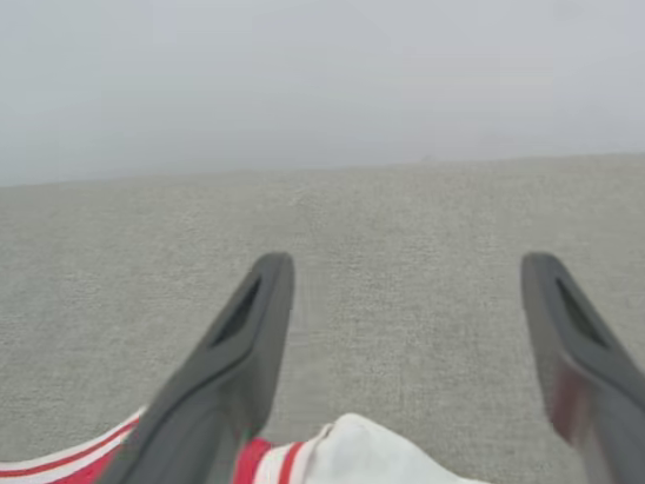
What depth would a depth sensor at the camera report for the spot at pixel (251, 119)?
About 651 mm
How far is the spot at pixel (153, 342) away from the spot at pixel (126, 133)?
About 434 mm
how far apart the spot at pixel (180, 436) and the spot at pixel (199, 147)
About 636 mm
